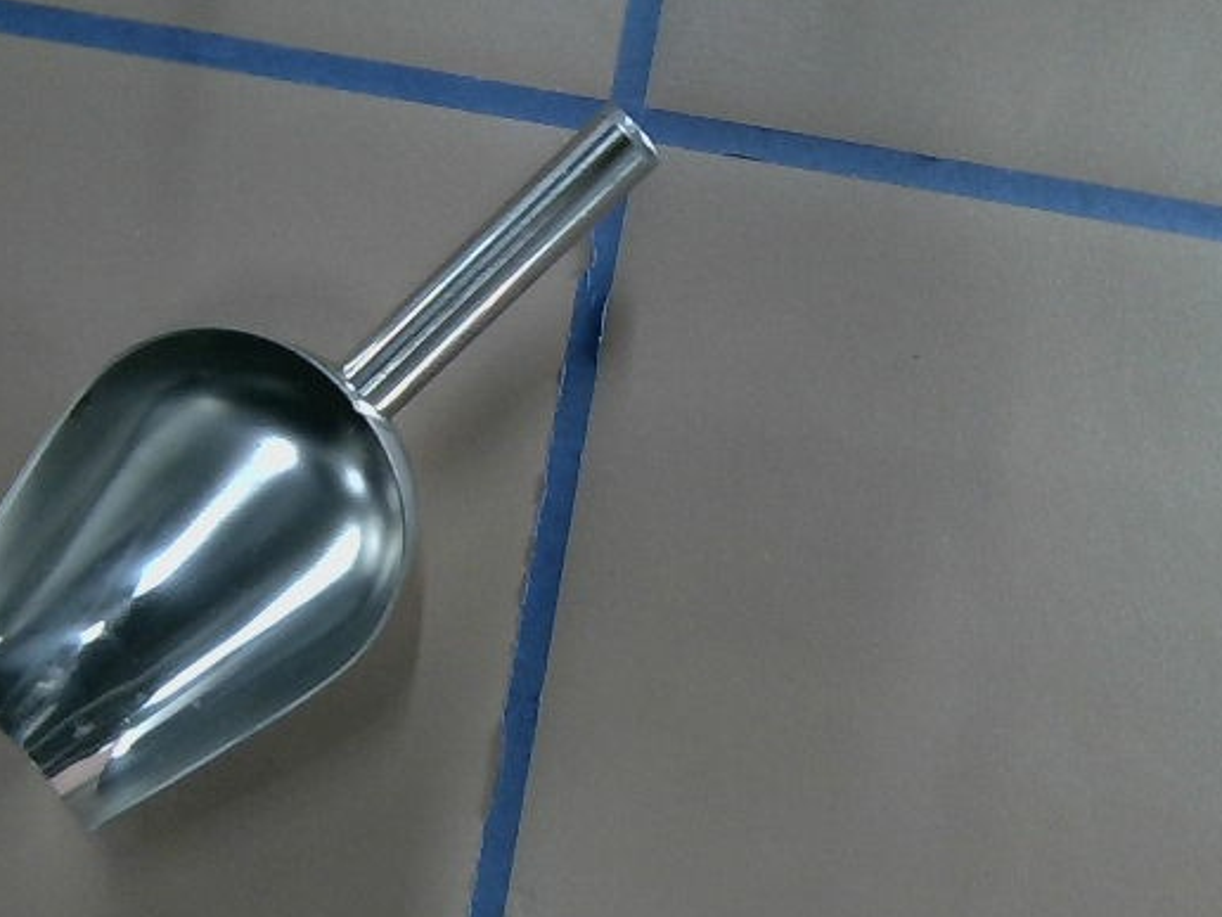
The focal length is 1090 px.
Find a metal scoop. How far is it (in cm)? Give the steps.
Position in the image: (193, 555)
Opposite edges: (10, 735), (628, 117)
Size in the image = sqrt((628 - 10)^2 + (735 - 117)^2) = 874 px
Real size: about 23.1 cm
Depth = focal length * real size / size in the image = 1090 * 23.1 / 874 = 28.8 cm
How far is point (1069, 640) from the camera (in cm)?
32.1
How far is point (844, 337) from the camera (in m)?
0.32
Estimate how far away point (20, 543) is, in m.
0.29
